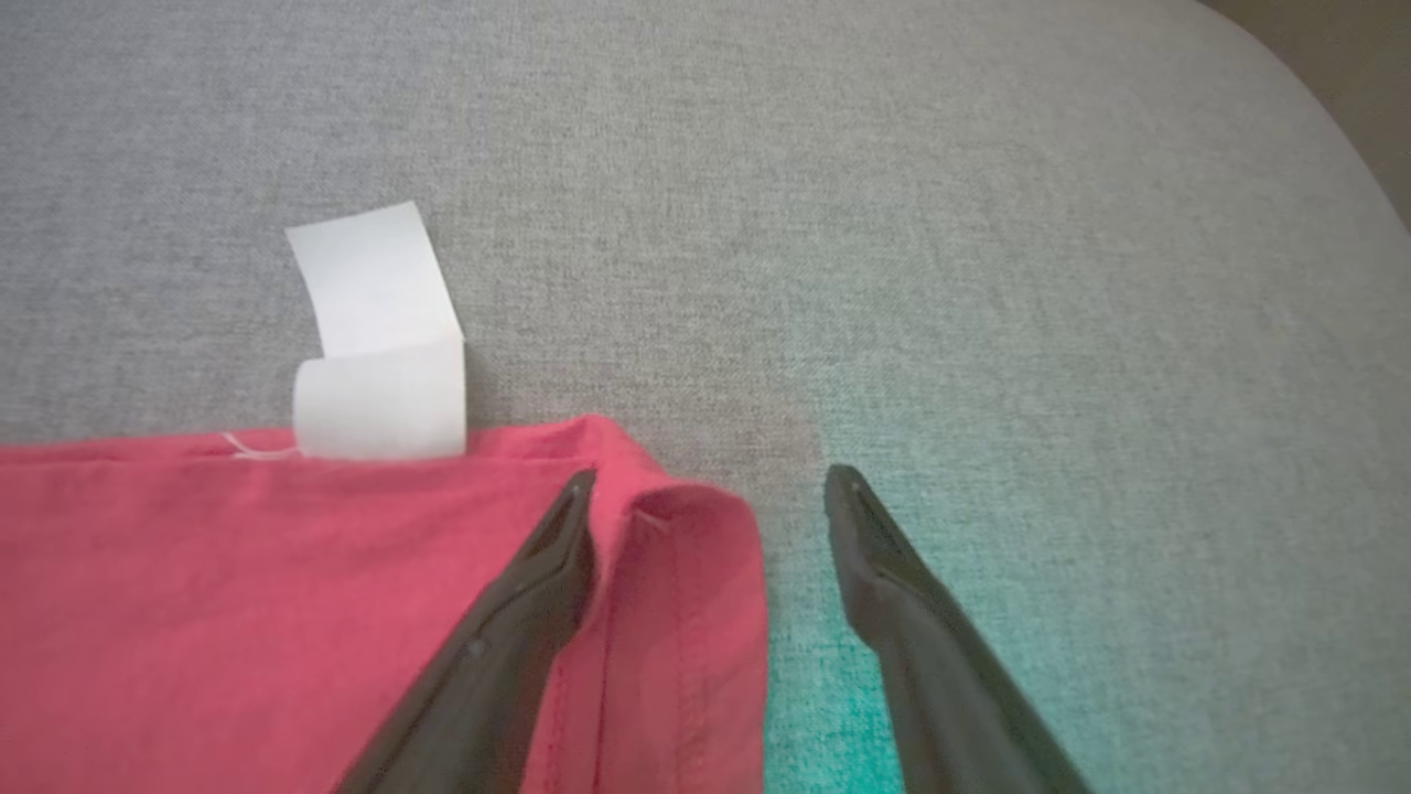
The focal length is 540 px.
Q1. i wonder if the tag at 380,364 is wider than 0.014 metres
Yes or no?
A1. Yes

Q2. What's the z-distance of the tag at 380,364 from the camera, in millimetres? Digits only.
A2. 100

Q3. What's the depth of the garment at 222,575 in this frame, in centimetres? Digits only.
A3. 8.7

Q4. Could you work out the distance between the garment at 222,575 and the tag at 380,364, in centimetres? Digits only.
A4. 4.3

